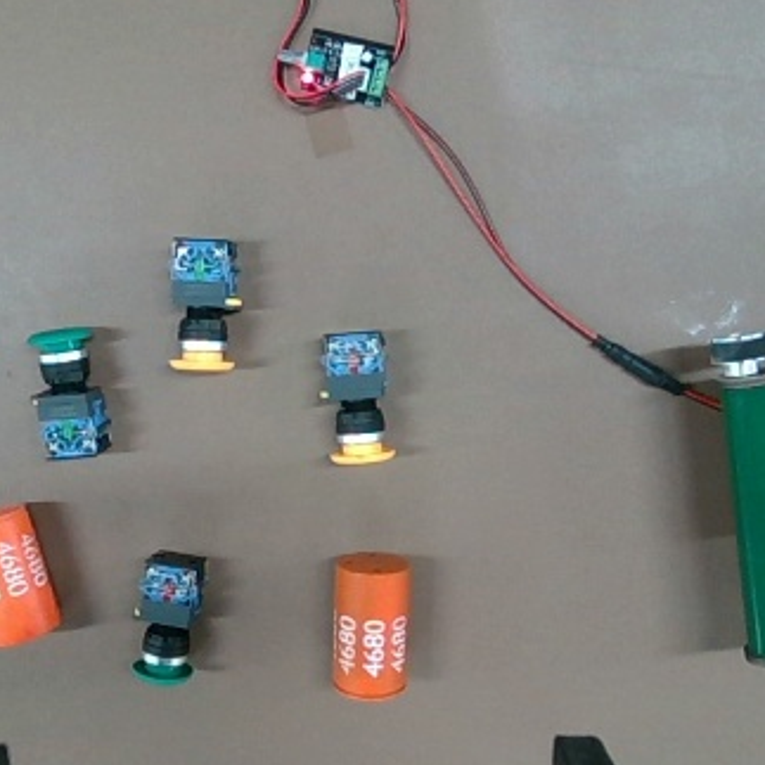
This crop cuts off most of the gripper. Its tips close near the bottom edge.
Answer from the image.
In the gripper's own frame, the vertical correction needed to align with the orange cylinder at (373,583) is 3in down.
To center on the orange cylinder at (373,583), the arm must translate right.
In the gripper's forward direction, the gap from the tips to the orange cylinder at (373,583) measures 14in.
